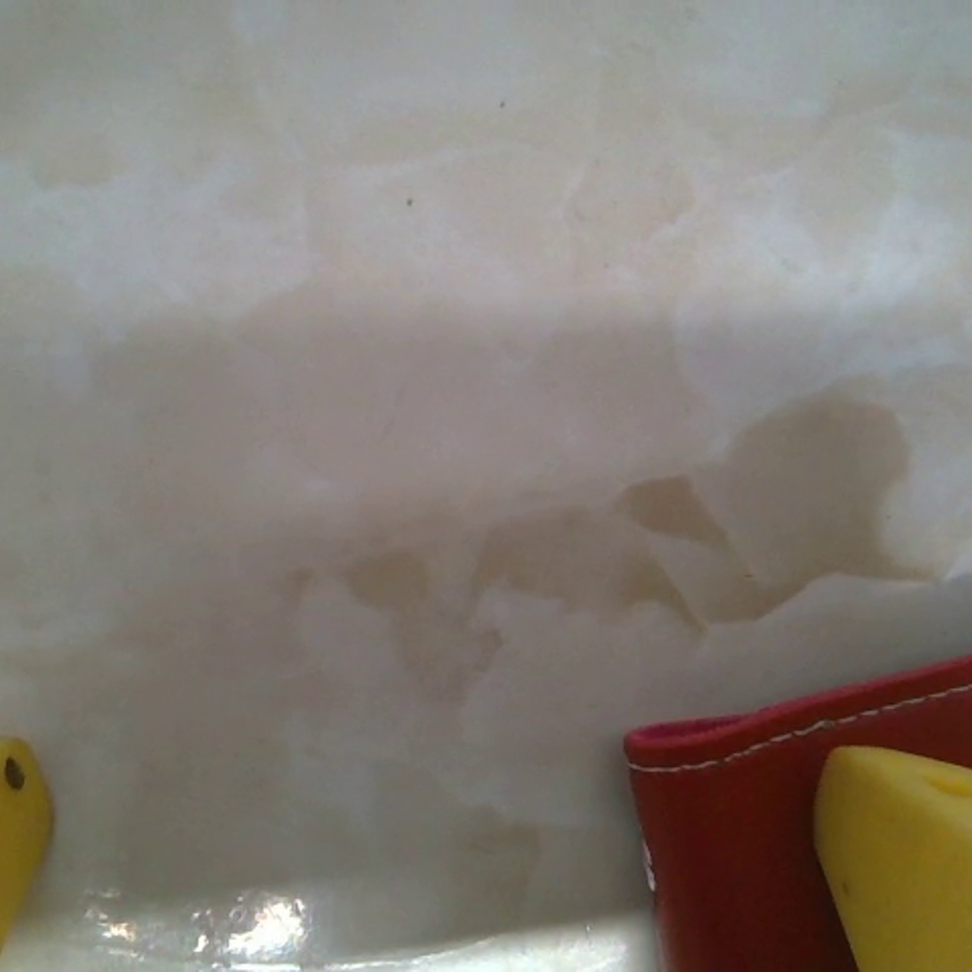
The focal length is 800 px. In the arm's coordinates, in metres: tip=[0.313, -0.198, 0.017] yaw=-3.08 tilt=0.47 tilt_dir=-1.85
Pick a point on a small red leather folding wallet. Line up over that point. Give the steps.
Small red leather folding wallet: at (723, 788)
Going straight down, the gripper lands at: (419, 767)
Offset right in the picture ~ 0.035 m
Offset up in the picture ~ -0.001 m
Picture right, in the arm's axes = (cos(yaw), sin(yaw)) = (cos(-3.08), sin(-3.08)) = (-0.998, -0.062)
Picture up, in the arm's axes = (-sin(yaw), cos(yaw)) = (0.062, -0.998)
Move = offset right * picture right + offset up * picture up = 0.035 * (-0.998, -0.062) + (-0.001) * (0.062, -0.998) = (-0.035, -0.001) m
New position = tip + move = (0.313, -0.198) + (-0.035, -0.001) = (0.278, -0.199) m
Length of the move = sqrt((-0.035)**2 + (-0.001)**2) = 0.035 m
Lined up already (within 0.02 m)? 0.035 >= 0.02, so no
